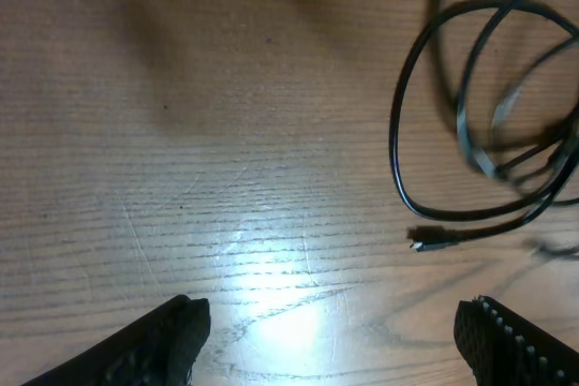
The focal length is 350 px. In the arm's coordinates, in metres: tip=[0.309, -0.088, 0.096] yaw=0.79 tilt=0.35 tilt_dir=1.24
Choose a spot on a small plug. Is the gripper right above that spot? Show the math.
Small plug: at (431, 237)
Where the gripper would land: (272, 198)
Offset right in the picture ~ 0.106 m
Offset up in the picture ~ -0.037 m
Picture right, in the arm's axes = (cos(yaw), sin(yaw)) = (cos(0.79), sin(0.79)) = (0.704, 0.710)
Picture up, in the arm's axes = (-sin(yaw), cos(yaw)) = (-0.710, 0.704)
Move = offset right * picture right + offset up * picture up = 0.106 * (0.704, 0.710) + (-0.037) * (-0.710, 0.704) = (0.101, 0.049) m
Target = tip + move = (0.309, -0.088) + (0.101, 0.049) = (0.410, -0.039) m
Length of the move = sqrt(0.101**2 + 0.049**2) = 0.112 m
Lined up (within 0.02 m)? 0.112 >= 0.02, so no
